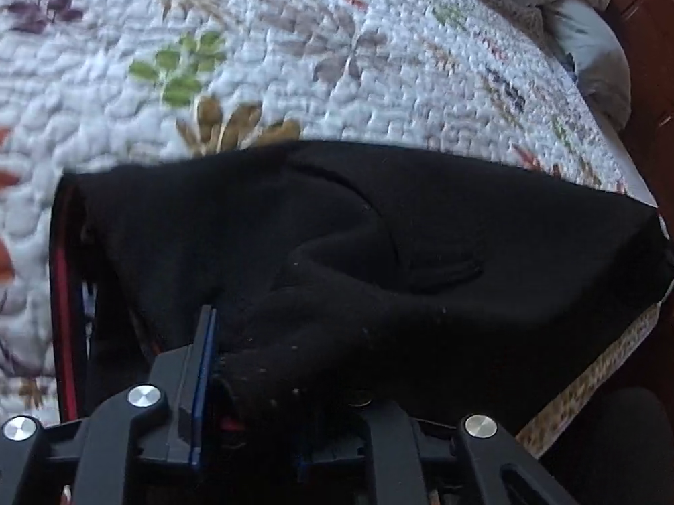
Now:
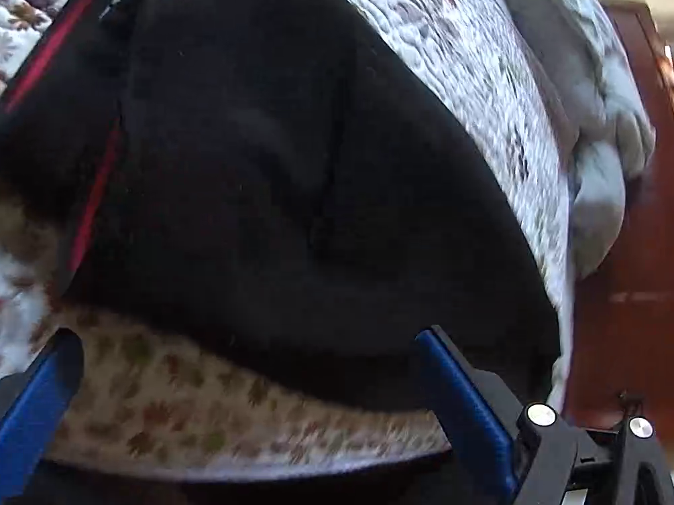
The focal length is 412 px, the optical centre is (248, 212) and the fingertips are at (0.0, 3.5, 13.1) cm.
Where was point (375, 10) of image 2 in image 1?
[299, 101]
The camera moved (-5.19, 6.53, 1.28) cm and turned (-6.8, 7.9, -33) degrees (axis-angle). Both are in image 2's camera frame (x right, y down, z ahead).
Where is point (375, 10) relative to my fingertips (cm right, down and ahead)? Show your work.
Same point in image 1: (299, 101)
Lens distortion: too large to triangulate
Depth by eye ≈ 28.6 cm
Right of the camera ≈ 10.1 cm
Down from the camera ≈ -15.9 cm
Offset = (right, down, depth) - fingertips = (10.1, -15.9, 28.6) - (0.0, 3.5, 13.1) = (10.1, -19.4, 15.5) cm
Between the fingers? no
